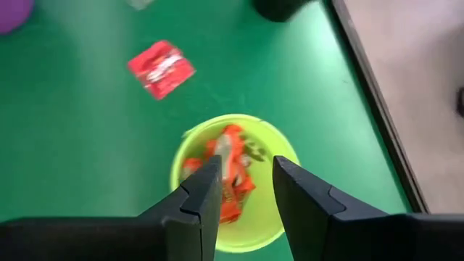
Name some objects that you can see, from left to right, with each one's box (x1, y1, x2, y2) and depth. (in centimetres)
1. red packet: [128, 41, 195, 99], 37.2 cm
2. lime green bowl: [170, 115, 299, 253], 28.2 cm
3. red packet: [220, 183, 241, 223], 31.5 cm
4. red packet: [234, 173, 256, 209], 34.5 cm

